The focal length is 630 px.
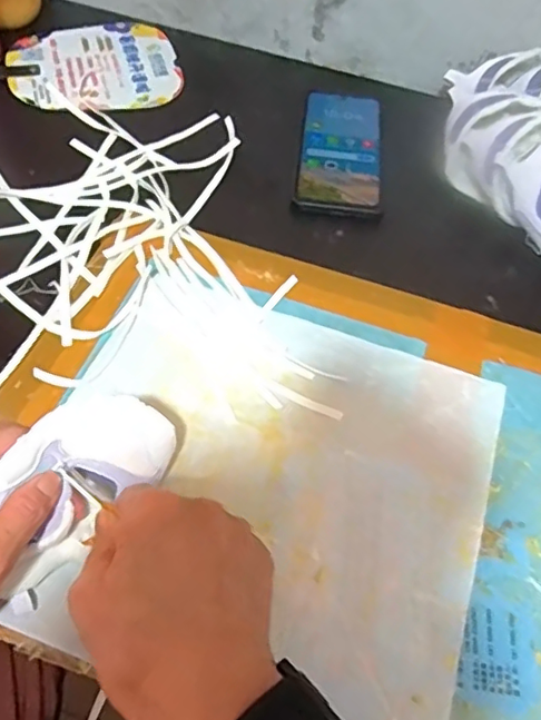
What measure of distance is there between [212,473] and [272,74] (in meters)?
0.46

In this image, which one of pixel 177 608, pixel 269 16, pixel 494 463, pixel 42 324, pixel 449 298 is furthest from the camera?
pixel 269 16

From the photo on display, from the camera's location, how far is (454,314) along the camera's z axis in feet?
1.59

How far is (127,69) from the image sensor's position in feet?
2.11

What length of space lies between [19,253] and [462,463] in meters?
0.36

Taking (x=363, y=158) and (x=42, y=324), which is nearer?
(x=42, y=324)

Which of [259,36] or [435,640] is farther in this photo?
[259,36]

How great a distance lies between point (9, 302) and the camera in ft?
1.53

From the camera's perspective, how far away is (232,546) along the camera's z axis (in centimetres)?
27.6

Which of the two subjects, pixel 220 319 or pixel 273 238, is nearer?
pixel 220 319

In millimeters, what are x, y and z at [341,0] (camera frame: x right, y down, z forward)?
(70, -354, 619)

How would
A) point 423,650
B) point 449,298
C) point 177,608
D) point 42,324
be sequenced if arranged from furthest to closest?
1. point 449,298
2. point 42,324
3. point 423,650
4. point 177,608

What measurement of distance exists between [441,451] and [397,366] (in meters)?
0.07

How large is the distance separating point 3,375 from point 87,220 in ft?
0.48

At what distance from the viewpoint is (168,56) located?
0.66 m

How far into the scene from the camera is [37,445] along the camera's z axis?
12.96 inches

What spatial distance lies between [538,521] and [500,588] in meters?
0.05

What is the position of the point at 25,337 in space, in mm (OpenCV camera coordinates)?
(-173, -16, 446)

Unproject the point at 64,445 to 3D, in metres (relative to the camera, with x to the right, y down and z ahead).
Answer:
(-0.112, 0.046, 0.343)

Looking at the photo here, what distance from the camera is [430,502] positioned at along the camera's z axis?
38.9 centimetres

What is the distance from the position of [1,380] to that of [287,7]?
1.548 feet

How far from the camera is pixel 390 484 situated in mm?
395

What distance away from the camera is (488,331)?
475mm
